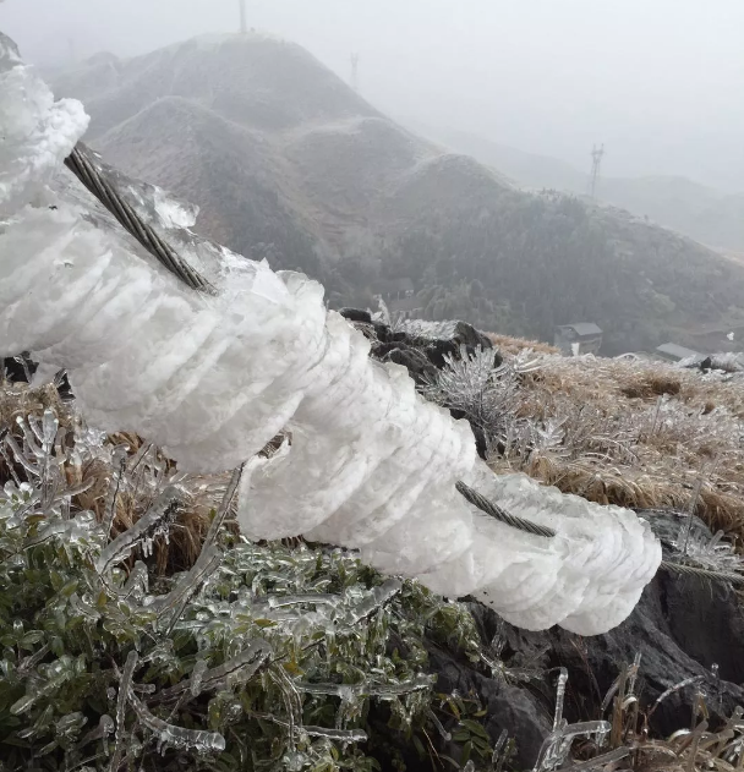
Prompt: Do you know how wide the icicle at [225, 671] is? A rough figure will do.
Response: 25 mm

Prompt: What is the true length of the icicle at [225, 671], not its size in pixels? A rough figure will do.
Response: 150 mm

